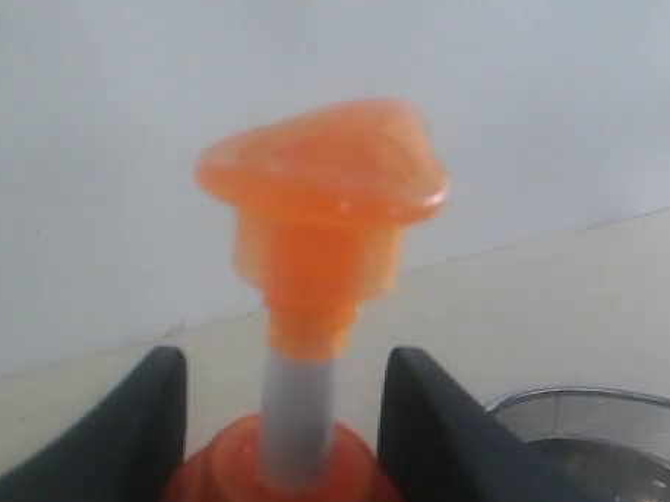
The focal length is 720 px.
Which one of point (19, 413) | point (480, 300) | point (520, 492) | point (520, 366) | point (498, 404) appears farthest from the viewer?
point (480, 300)

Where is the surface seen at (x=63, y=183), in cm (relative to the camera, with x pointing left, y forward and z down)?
(19.0, 49.4, -4.7)

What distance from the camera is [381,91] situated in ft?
2.02

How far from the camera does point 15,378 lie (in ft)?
1.78

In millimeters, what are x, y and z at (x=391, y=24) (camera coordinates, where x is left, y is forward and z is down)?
(-46, 591, -186)

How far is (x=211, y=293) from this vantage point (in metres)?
0.62

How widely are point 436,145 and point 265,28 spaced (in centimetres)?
22.4

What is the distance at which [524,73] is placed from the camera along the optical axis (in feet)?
2.32

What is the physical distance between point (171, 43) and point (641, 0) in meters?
0.51

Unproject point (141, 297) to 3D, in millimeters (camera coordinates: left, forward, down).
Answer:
(157, 576, 38)

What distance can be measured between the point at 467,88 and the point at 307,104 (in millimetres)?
174

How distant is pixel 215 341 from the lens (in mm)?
618

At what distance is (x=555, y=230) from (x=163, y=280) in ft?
1.67

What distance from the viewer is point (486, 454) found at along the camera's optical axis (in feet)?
0.29

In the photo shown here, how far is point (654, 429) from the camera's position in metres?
0.43

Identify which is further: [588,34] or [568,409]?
[588,34]

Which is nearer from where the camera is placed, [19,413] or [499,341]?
[19,413]

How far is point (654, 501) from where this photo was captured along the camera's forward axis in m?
0.39

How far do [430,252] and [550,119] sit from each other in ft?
0.61

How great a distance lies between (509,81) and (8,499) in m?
0.69

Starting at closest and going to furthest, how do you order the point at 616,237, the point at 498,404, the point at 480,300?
the point at 498,404, the point at 480,300, the point at 616,237

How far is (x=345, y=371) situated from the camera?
23.08 inches
